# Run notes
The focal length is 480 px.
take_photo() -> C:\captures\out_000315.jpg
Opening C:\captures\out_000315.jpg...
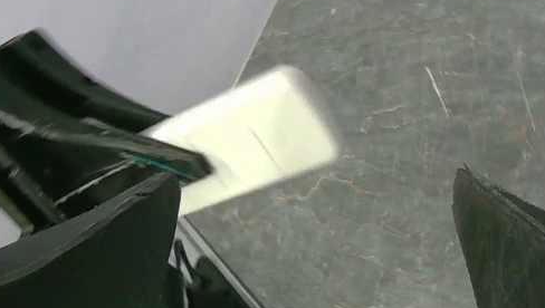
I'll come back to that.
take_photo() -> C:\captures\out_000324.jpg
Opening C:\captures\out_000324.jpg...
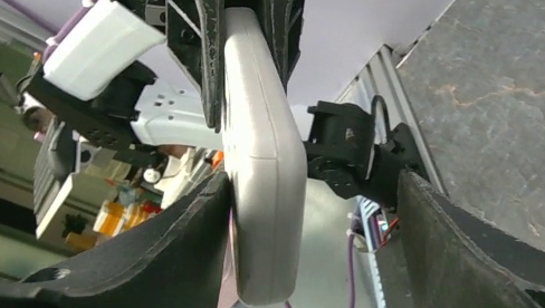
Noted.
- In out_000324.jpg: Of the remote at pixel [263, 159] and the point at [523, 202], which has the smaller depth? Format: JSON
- {"value": "remote at pixel [263, 159]"}
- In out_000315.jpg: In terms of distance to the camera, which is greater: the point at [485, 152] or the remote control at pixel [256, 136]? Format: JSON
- {"value": "point at [485, 152]"}
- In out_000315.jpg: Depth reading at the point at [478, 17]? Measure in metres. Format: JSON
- {"value_m": 0.474}
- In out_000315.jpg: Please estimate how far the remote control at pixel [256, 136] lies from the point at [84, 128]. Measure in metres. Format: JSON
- {"value_m": 0.087}
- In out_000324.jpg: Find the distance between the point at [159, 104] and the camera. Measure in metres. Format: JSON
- {"value_m": 0.532}
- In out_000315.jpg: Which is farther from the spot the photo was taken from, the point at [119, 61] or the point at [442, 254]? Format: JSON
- {"value": "point at [119, 61]"}
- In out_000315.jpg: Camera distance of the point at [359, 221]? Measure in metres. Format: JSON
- {"value_m": 0.517}
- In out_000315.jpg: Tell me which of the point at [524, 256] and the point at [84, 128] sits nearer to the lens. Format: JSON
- {"value": "point at [524, 256]"}
